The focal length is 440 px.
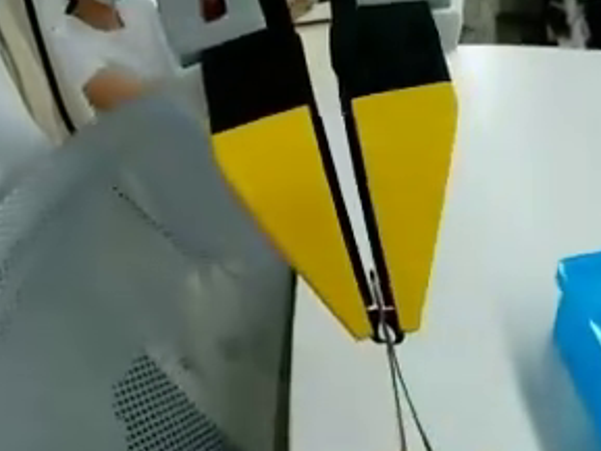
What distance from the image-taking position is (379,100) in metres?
0.079

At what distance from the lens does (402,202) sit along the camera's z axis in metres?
0.079

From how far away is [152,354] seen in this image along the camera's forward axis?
21.5 cm

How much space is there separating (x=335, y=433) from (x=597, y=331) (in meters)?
0.140

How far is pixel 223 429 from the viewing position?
8.67 inches

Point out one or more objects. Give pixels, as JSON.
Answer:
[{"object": "tweezers", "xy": [404, 437]}]

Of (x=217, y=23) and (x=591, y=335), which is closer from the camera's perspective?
(x=217, y=23)

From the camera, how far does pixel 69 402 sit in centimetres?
16.9

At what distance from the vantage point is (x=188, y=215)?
0.264 m

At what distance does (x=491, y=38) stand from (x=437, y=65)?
2.963 meters

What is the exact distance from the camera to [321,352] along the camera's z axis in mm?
250

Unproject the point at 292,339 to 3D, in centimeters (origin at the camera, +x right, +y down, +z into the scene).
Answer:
(-0.7, 6.9, 26.4)

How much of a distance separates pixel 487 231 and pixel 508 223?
0.020 m

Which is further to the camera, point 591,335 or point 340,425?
point 340,425

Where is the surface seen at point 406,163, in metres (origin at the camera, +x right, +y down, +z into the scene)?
(0.019, -0.012, 0.078)

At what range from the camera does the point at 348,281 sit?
0.079 metres

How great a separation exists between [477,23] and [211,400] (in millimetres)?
3023

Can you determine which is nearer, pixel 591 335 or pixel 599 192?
pixel 591 335
